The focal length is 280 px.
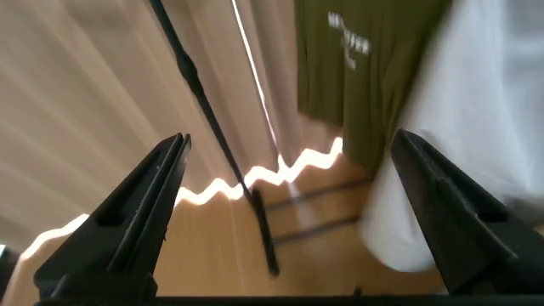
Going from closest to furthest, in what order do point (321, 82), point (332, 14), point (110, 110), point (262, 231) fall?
1. point (332, 14)
2. point (321, 82)
3. point (110, 110)
4. point (262, 231)

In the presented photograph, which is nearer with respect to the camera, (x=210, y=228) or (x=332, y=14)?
(x=332, y=14)

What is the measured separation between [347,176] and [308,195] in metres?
0.199

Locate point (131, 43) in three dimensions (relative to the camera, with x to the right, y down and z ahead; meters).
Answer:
(-0.356, -0.281, 0.721)

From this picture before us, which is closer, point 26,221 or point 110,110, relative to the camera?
point 110,110

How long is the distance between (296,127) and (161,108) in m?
0.515

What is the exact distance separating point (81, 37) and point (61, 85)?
17.4cm

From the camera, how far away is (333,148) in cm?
126.2

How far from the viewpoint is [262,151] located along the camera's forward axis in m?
1.172

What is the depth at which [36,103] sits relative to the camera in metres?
0.807

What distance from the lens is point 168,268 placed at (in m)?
1.163

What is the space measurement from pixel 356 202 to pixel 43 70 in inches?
45.08

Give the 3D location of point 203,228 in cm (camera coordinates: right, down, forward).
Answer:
(-28.9, 33.8, 123.6)

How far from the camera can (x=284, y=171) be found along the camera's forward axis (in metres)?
1.291

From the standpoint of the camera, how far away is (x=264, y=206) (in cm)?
123.6

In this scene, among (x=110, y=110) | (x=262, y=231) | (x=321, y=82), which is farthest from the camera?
(x=262, y=231)

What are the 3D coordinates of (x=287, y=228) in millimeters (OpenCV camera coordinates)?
(80, 318, 1162)

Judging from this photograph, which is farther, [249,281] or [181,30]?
[249,281]

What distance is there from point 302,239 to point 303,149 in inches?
15.13

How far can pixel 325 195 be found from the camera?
1.217m

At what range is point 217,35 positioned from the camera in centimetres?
76.5

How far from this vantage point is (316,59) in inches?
24.26

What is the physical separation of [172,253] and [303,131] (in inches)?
30.24
